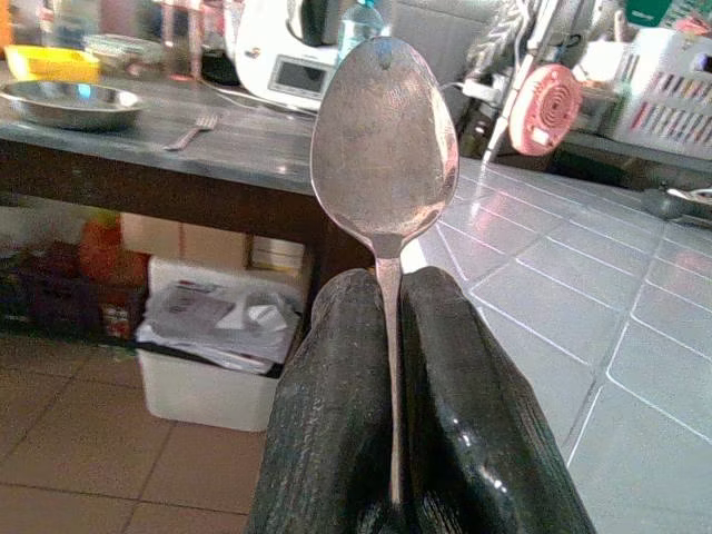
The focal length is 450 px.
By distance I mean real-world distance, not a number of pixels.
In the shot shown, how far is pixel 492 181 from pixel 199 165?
428 mm

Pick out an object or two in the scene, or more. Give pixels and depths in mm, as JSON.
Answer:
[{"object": "metal spoon", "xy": [384, 146], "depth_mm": 121}]

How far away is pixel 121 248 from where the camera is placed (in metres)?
1.102

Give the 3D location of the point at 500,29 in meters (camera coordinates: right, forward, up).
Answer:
(0.292, 0.914, 0.476)

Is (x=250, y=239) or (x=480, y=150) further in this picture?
(x=250, y=239)

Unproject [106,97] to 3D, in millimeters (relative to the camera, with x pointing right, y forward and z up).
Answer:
(-346, 615, 227)

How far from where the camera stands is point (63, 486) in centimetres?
87.1

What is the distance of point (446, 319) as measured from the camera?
0.246ft

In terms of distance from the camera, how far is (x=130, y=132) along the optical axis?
559 millimetres

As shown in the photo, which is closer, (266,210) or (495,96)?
(266,210)

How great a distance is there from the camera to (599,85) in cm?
87.1

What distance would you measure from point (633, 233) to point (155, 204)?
628 mm

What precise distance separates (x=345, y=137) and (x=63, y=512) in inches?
40.38

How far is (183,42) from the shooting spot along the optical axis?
94.1 cm

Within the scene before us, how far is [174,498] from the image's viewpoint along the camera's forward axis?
0.886 metres

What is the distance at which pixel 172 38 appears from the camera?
929 mm

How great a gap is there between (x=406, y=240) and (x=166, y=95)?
827 millimetres

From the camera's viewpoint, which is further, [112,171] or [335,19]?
[335,19]
